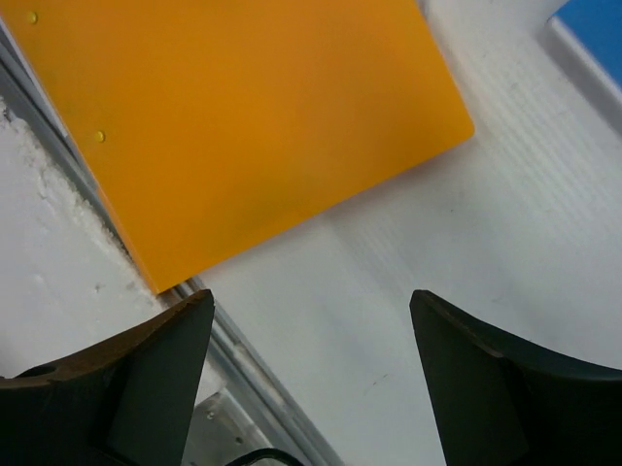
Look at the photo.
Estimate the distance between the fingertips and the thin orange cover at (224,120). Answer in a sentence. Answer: The thin orange cover lies roughly 129 millimeters from the fingertips.
